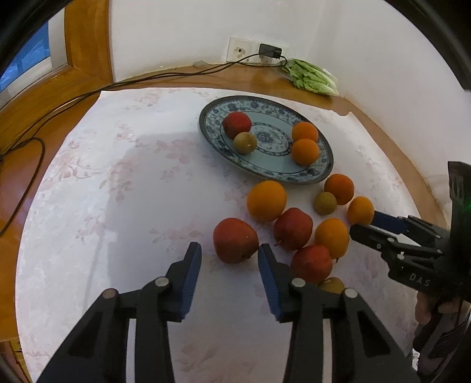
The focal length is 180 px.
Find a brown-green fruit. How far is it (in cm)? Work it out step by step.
Pixel: (245, 143)
Edge pixels: (236, 151), (253, 134)
Apparent span = √((253 - 236)² + (151 - 134)²) = 24 px
Physical span ≈ 2.5 cm
Distance = focal length × physical span / apparent span = 180 × 2.5 / 24 = 18.8 cm
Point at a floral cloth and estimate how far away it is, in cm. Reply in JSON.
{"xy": [118, 191], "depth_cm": 14.4}
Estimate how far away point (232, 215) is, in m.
0.152
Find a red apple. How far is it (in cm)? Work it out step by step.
Pixel: (235, 240)
Edge pixels: (226, 218), (243, 261)
Apparent span = √((243 - 226)² + (261 - 218)²) = 46 px
Physical span ≈ 3.1 cm
Distance = focal length × physical span / apparent span = 180 × 3.1 / 46 = 12.1 cm
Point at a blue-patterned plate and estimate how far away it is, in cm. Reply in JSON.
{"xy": [318, 172], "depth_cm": 18.5}
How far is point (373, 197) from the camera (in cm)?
20.5
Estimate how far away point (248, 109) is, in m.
0.245
